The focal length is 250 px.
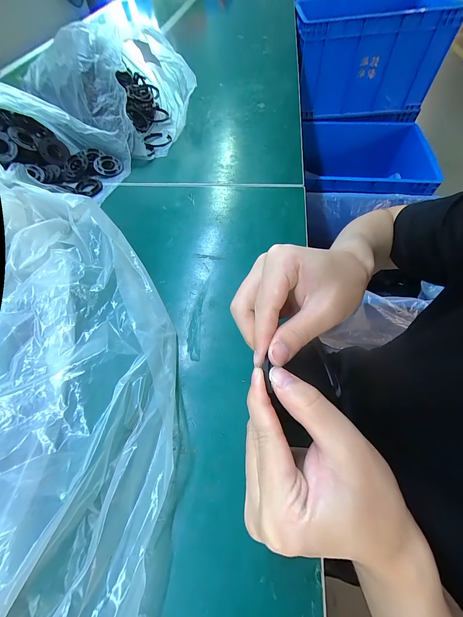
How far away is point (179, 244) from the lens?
318 millimetres

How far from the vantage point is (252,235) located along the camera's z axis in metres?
0.325

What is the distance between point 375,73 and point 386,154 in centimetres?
28.1

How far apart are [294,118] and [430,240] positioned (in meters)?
0.375

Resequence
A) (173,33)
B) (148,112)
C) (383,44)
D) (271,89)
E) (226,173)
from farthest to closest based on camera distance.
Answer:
(173,33) > (383,44) > (271,89) > (148,112) > (226,173)

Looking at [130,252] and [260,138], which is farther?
[260,138]

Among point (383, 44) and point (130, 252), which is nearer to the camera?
point (130, 252)

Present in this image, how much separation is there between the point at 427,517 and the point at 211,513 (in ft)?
0.666

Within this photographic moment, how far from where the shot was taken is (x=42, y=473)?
0.168 meters

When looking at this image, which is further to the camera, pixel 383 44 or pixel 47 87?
pixel 383 44

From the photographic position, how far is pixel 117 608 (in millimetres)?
148

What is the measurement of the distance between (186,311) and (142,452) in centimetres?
13.3

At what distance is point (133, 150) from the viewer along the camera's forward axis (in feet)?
1.308

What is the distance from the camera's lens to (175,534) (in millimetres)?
173

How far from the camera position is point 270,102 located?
1.692 feet

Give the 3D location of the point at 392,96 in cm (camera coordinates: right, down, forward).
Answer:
(64.2, -84.9, 98.7)

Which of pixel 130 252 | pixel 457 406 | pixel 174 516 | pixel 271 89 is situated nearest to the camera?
pixel 174 516

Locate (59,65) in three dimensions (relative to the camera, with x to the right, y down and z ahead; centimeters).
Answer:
(-27.0, -38.1, 38.7)

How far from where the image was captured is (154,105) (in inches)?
19.70

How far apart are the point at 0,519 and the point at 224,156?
19.24 inches

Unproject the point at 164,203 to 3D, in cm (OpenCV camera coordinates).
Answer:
(-9.9, -15.4, 36.4)

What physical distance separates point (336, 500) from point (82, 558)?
17.8 centimetres

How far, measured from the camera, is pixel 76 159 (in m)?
0.405
